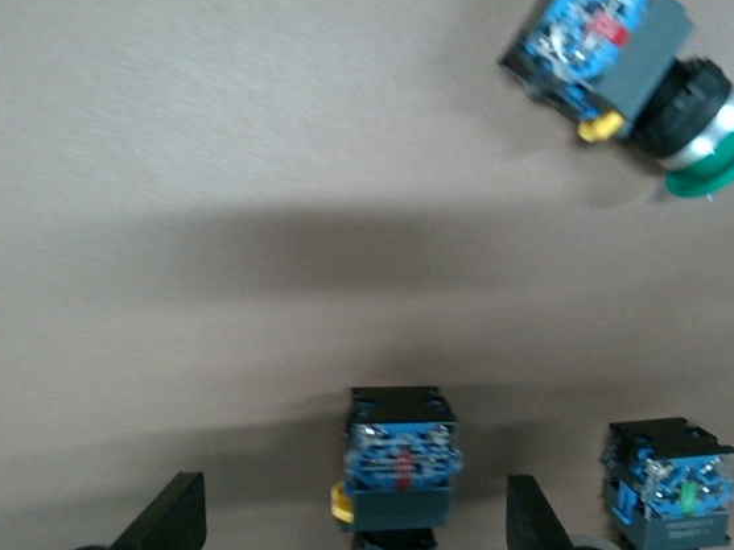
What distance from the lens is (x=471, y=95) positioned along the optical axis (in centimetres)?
16.5

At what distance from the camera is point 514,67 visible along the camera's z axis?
16.1 cm

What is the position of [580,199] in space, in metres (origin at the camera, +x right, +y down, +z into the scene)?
(0.074, -0.026, 0.176)

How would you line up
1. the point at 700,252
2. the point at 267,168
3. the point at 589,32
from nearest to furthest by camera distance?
1. the point at 589,32
2. the point at 267,168
3. the point at 700,252

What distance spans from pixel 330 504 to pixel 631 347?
12.8 centimetres

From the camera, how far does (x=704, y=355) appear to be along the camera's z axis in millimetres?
192

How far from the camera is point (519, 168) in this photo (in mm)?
171

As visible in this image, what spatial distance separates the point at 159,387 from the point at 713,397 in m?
0.211

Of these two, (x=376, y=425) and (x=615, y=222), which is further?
(x=615, y=222)

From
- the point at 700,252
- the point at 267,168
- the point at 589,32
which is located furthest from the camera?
the point at 700,252

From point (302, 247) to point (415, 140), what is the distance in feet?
0.165

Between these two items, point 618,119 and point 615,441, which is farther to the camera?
point 615,441

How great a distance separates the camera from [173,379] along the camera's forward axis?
173mm

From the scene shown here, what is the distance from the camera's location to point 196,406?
176 millimetres

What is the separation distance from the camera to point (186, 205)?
0.536 feet

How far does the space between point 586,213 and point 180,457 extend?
166mm

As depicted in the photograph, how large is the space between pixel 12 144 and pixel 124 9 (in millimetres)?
51

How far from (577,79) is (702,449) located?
0.136 meters

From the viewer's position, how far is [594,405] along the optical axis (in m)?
0.192

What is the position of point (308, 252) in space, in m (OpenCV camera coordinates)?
(-0.019, -0.007, 0.170)

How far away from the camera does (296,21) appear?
0.156 metres

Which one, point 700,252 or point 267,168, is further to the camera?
point 700,252

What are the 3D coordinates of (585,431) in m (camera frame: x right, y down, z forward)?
(0.085, 0.061, 0.194)
